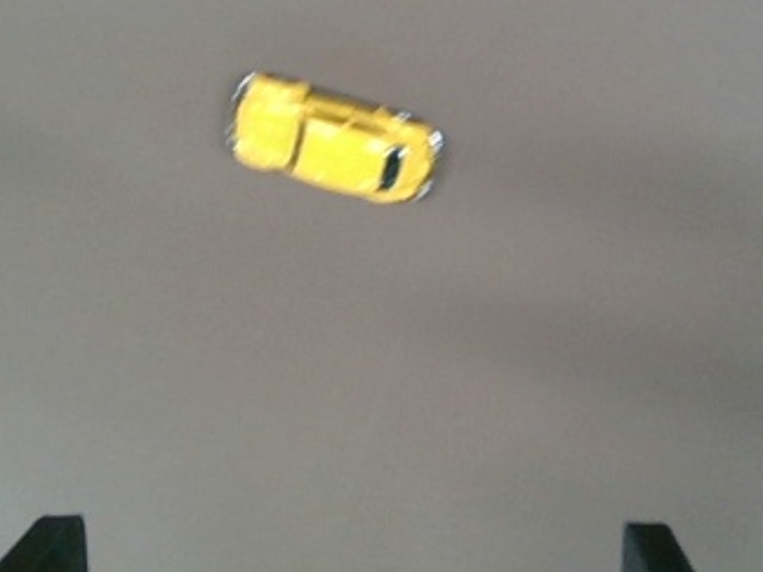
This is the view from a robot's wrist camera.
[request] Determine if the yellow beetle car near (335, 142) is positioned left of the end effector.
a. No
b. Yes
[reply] b. Yes
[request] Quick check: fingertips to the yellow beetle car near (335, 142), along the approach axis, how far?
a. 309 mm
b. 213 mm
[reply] a. 309 mm
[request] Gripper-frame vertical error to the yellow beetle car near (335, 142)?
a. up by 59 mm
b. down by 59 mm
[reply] a. up by 59 mm
